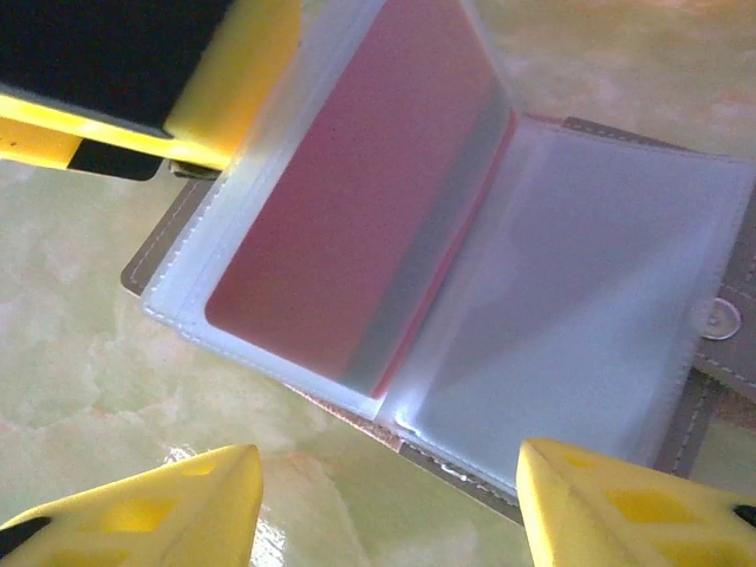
Query: I'm trying to aim at the snap stud located at (718,313) — tell me the sideways and up/down shift. (in cm) Roughly is fine. Tell me briefly.
Result: Move the gripper 7 cm right and 2 cm up.
Query: In this image, is the red card located at (343,225) less than 10 cm from the tips of the fingers? Reply YES or NO.
Result: YES
Query: If the end effector travels 4.6 cm straight along where it's pointed, does it stop short of the snap stud located at (718,313)? Reply YES or NO.
Result: NO
